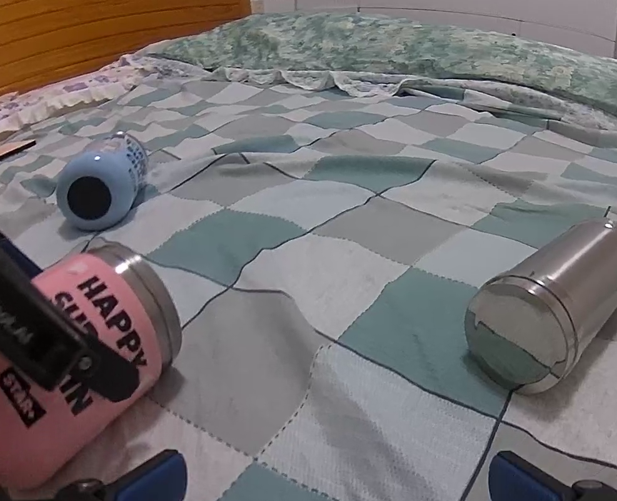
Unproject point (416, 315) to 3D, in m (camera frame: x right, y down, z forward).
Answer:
(0.064, 0.038, 0.269)

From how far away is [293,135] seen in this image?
65.6 cm

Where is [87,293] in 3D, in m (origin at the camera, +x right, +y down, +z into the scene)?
(-0.096, 0.015, 0.186)

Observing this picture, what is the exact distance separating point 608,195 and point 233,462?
0.460 meters

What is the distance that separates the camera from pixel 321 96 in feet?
3.053

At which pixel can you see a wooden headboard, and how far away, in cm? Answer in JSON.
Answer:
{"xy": [100, 24], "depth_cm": 154.1}

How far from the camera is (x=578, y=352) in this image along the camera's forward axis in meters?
0.190

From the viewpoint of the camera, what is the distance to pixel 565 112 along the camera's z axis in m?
0.734

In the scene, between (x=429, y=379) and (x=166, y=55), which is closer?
(x=429, y=379)

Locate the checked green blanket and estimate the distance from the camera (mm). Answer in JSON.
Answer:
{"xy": [400, 280], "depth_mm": 306}

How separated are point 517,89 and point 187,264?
73.7 centimetres

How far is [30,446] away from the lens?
144 mm

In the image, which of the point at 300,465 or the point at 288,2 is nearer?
the point at 300,465

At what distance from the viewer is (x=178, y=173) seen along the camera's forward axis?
51.2 centimetres

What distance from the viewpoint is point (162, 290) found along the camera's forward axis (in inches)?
8.44

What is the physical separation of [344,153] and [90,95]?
0.971m

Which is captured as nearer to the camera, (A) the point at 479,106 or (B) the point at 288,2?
(A) the point at 479,106

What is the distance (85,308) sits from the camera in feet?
0.594

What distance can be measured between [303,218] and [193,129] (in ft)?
1.332
